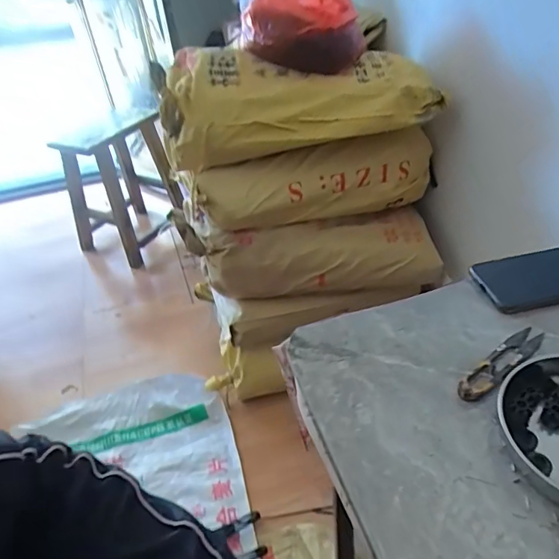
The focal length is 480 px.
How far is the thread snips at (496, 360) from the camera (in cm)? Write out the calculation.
Endpoints: (463, 400), (542, 332)
Physical size ≈ 9.7 cm
Size in pixels = sqrt((542 - 463)^2 + (400 - 332)^2) = 104 px
Distance = focal length * physical size / size in pixels = 480 * 9.7 / 104 = 44.8 cm
